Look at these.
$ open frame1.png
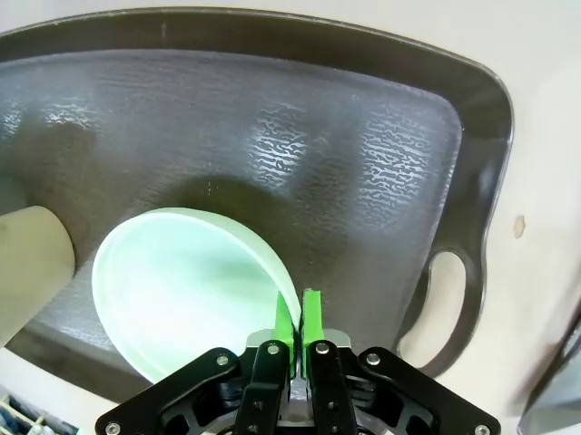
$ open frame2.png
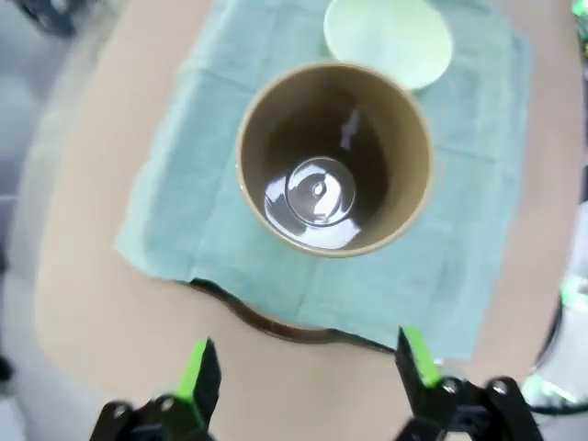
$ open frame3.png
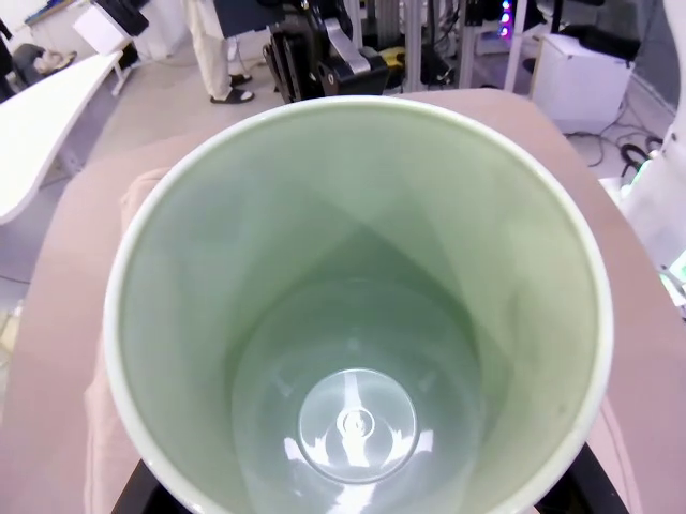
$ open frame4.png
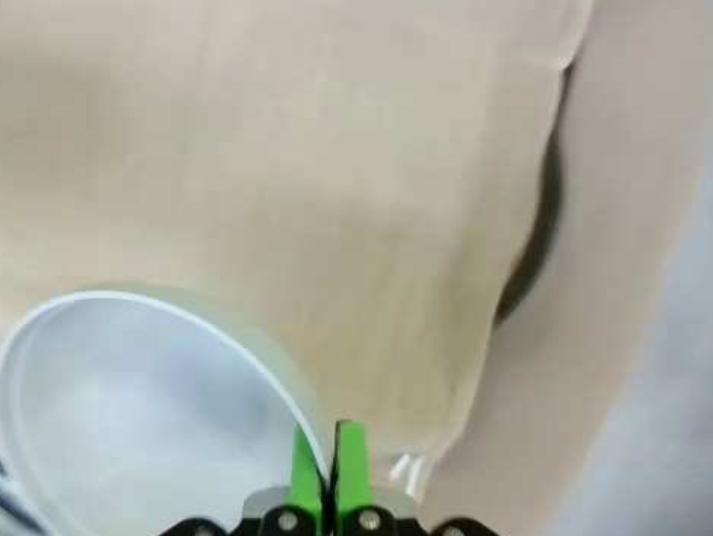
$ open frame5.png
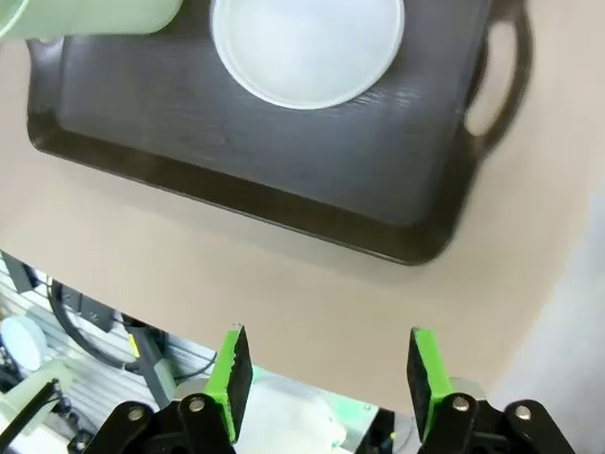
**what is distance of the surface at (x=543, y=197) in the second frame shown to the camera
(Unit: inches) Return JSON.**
{"estimate_in": 11.6}

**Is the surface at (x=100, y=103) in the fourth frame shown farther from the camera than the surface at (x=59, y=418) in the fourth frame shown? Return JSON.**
{"estimate": true}

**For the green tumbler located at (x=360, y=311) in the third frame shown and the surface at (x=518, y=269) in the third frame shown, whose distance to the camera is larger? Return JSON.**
{"estimate": "green tumbler located at (x=360, y=311) in the third frame shown"}

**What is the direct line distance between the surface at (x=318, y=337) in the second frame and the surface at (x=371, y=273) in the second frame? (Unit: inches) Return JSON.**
{"estimate_in": 3.0}

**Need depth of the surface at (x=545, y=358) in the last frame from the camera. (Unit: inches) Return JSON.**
{"estimate_in": 49.2}

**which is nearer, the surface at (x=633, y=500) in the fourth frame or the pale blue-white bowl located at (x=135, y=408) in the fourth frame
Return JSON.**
{"estimate": "pale blue-white bowl located at (x=135, y=408) in the fourth frame"}

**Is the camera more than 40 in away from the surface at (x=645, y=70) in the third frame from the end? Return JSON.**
{"estimate": true}

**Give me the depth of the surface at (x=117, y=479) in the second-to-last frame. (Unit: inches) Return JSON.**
{"estimate_in": 6.5}

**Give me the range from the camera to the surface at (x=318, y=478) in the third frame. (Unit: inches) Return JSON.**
{"estimate_in": 5.8}

